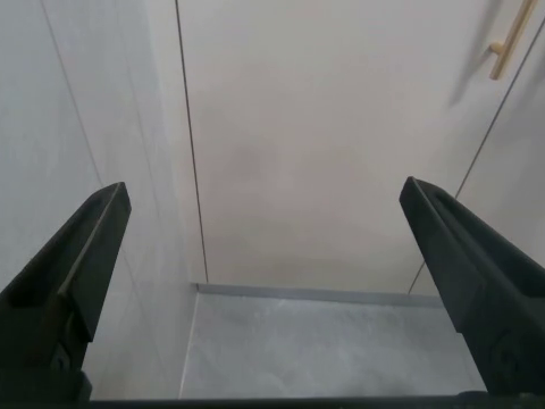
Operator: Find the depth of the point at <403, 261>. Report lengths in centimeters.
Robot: 70.5 cm.
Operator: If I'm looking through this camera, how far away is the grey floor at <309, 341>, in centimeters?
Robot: 79.3 cm.
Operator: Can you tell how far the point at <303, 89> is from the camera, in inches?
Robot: 18.2 in.
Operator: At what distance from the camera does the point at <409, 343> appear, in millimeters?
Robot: 800 mm.
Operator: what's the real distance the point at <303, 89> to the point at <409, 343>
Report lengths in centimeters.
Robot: 60.6 cm.
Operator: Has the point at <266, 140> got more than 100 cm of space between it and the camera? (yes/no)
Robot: No.
